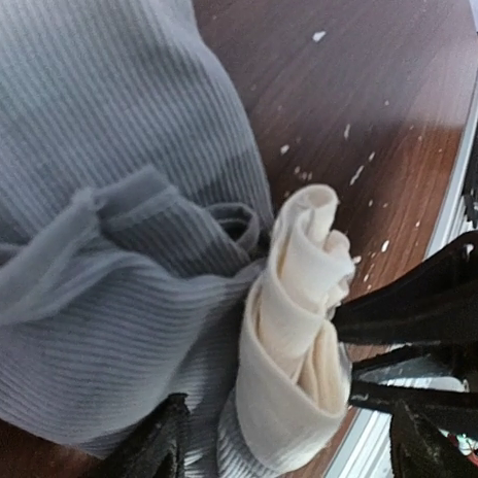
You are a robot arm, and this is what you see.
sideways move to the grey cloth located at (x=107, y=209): 3.4 cm left
